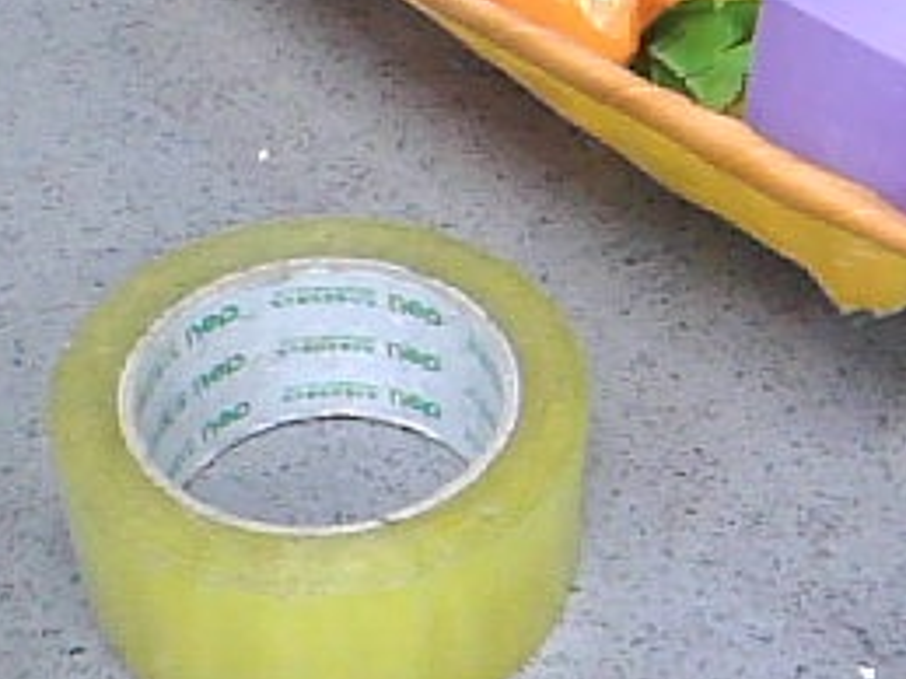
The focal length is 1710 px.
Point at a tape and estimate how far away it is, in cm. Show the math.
Pixel: (358, 628)
Edge pixels: (61, 479), (578, 479)
Span in pixels = 578 - 61 = 517 px
Real span ~ 10.1 cm
Distance = focal length * real span / span in pixels = 1710 * 10.1 / 517 = 33.4 cm
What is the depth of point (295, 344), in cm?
39.7
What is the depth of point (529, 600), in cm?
35.5
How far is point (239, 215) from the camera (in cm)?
46.5
